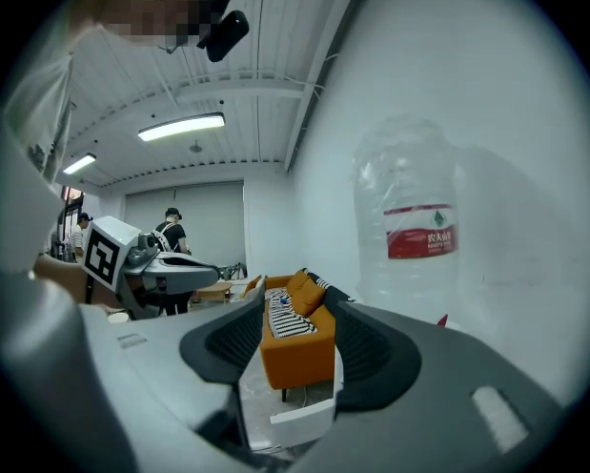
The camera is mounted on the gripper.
Which one is less deep in the scene, point (315, 121) or point (282, 193)? Point (315, 121)
Compute the norm of the vector from point (198, 140) to point (417, 179). Measure in metres. 2.83 m
Using depth, how far is point (318, 215) from point (315, 121) in metres? 1.11 m
How much distance separates the camera from point (417, 179) in metres? 0.21 m
What's the distance to point (318, 215) from the camera position in metres? 1.58 m
So how far is point (282, 193) from point (339, 280) in metres? 2.26 m
